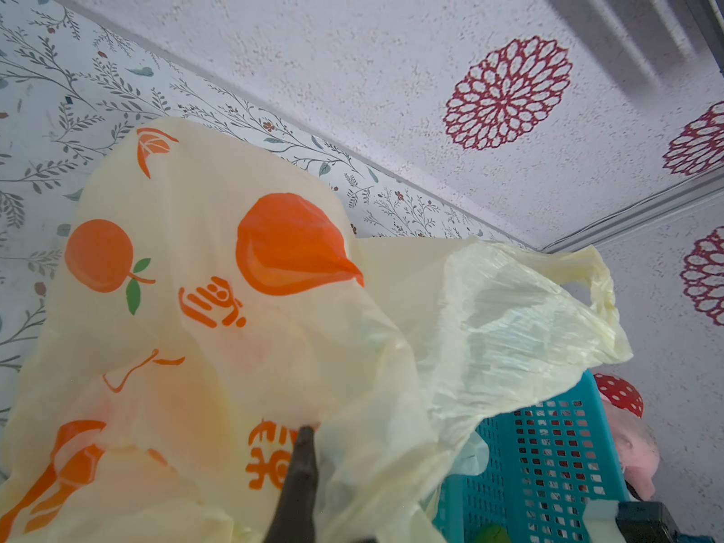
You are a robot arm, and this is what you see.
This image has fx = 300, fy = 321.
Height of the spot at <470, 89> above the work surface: 153 millimetres
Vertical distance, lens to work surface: 276 millimetres
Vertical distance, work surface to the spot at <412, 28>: 165 millimetres
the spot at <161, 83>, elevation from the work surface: 0 millimetres
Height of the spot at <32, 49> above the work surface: 0 millimetres
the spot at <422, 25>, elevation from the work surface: 174 millimetres
